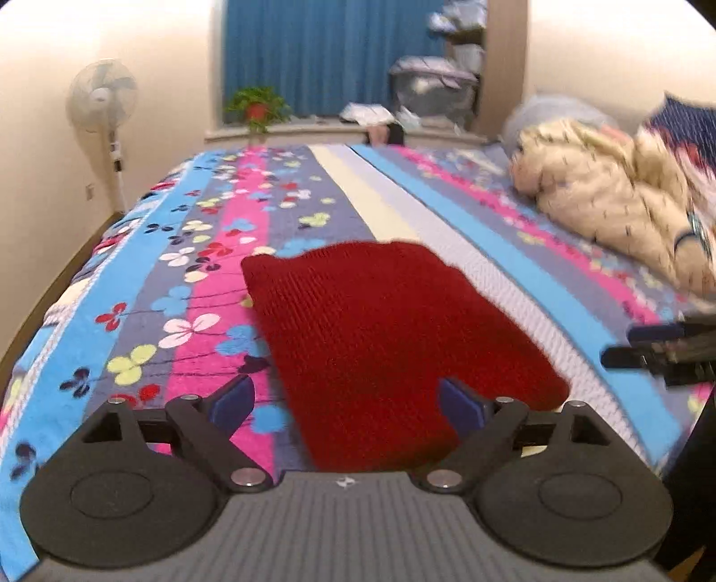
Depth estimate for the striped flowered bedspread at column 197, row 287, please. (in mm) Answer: 477 mm
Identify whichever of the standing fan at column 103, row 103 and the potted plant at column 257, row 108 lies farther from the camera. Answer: The potted plant
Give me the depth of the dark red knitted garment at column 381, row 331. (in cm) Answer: 28.0 cm
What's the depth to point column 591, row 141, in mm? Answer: 736 mm
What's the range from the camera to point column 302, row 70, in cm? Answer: 217.2 cm
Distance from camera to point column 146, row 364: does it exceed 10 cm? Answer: Yes
